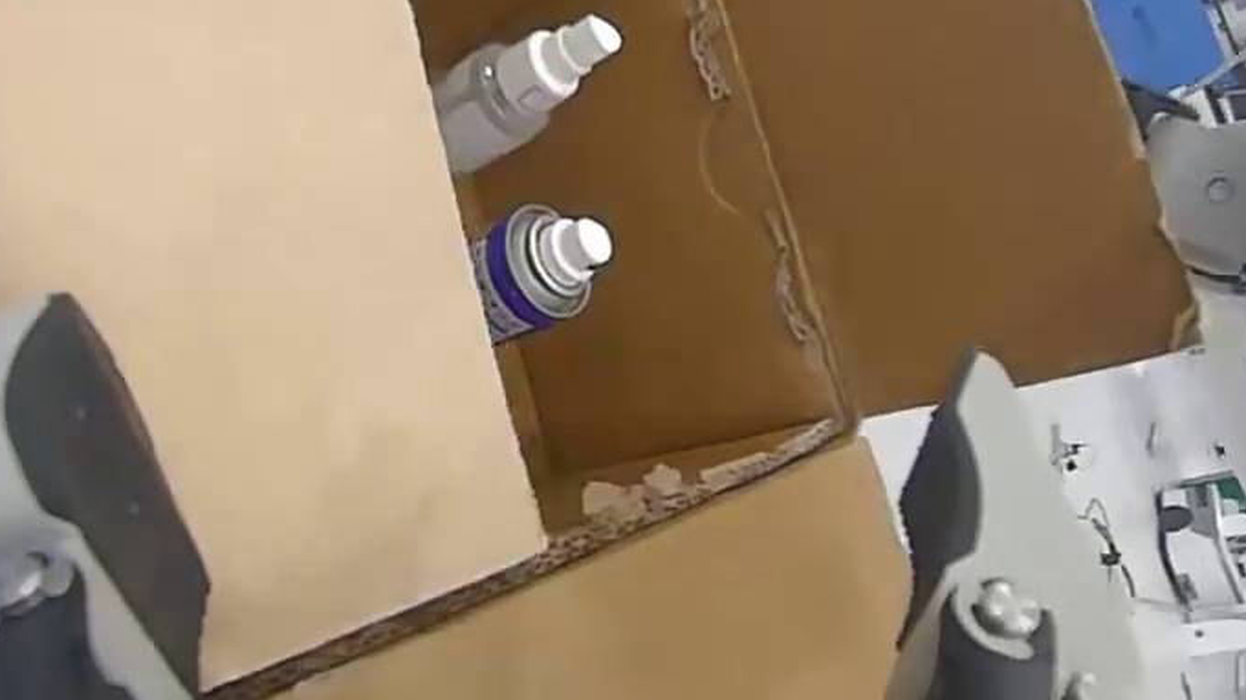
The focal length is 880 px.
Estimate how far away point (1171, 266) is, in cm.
28.7
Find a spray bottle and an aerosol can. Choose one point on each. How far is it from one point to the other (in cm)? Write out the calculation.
Spray bottle: at (524, 76), depth ≈ 31.8 cm
Aerosol can: at (534, 268), depth ≈ 30.7 cm
Offset across the image ≈ 7.1 cm
Depth offset = 31.8 - 30.7 = 1.1 cm
Straight-line distance = sqrt(offset across the image^2 + depth offset^2) = sqrt(7.1^2 + 1.1^2) = 7.2 cm
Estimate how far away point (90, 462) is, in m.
0.095
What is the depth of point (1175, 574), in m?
4.221
